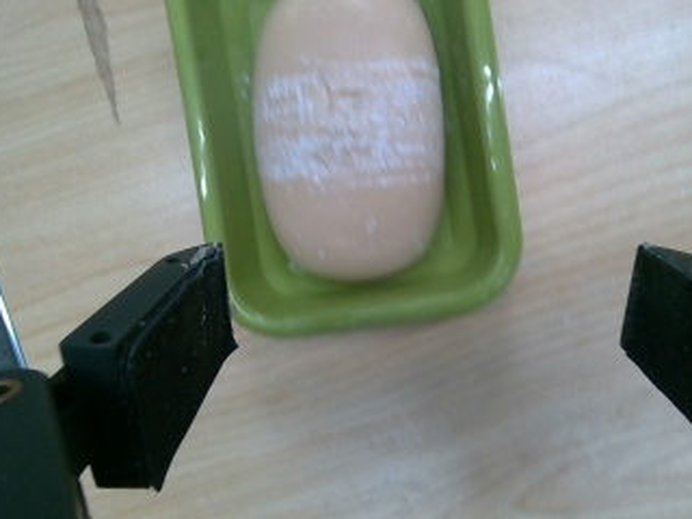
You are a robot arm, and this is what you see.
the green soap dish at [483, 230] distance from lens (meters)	0.142
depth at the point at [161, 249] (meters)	0.187
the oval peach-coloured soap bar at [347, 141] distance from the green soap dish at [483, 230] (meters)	0.049
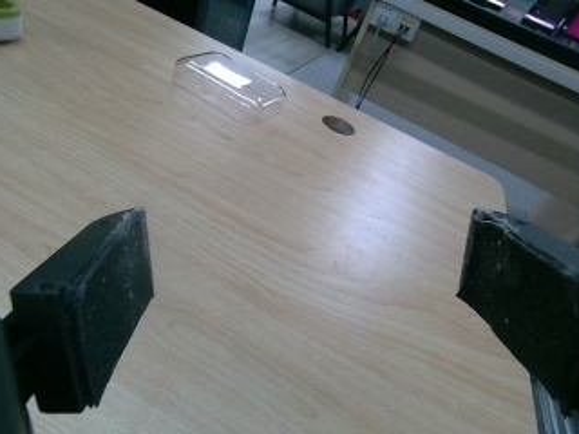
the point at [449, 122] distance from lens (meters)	1.445
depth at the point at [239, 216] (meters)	0.342
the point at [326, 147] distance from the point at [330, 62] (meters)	2.616
